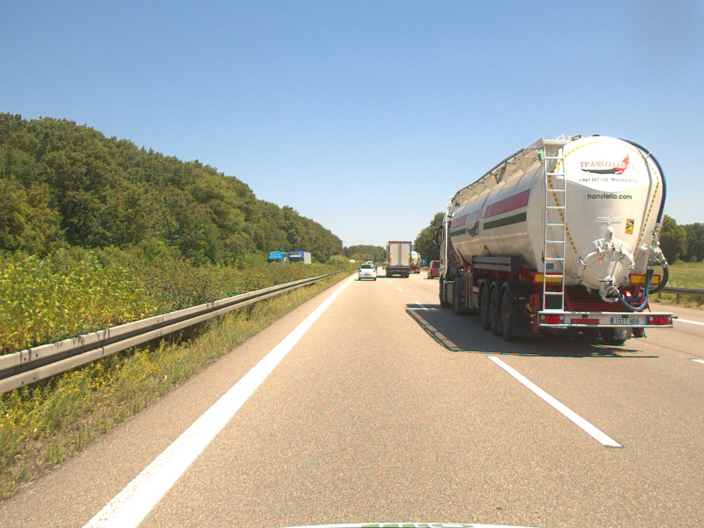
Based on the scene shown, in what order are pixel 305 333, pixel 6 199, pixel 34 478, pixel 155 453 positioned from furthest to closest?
pixel 6 199, pixel 305 333, pixel 155 453, pixel 34 478

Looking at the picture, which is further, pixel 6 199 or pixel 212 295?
pixel 6 199

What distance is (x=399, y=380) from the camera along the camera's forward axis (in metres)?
9.40

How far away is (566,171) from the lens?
10.9 meters

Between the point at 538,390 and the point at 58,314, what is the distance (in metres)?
5.52

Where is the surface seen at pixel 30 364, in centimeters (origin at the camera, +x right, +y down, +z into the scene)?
(-286, 86, 646)

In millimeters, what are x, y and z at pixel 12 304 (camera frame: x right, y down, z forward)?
(-2831, 322, 6042)

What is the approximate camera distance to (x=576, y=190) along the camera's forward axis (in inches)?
440

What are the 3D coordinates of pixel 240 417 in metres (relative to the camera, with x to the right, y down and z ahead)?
(-1.11, 1.46, 7.16)

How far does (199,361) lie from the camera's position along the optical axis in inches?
404

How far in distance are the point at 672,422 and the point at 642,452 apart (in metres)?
1.39

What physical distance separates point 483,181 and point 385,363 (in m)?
8.99

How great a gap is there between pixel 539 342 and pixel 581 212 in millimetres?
2837

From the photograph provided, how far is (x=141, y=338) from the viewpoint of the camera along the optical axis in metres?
9.37

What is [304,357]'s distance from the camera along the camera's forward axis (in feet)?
38.6

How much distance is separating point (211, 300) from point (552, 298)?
6.33m

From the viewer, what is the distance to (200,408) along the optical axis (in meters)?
7.56

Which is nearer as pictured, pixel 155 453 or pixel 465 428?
pixel 155 453

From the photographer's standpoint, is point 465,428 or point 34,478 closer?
point 34,478

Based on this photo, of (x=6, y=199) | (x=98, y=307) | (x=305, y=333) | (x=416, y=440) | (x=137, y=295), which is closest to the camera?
(x=416, y=440)

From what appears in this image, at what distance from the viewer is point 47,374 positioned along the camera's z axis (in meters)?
6.66

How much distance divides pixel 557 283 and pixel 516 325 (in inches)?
95.7

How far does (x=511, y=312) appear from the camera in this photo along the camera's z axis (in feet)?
46.5
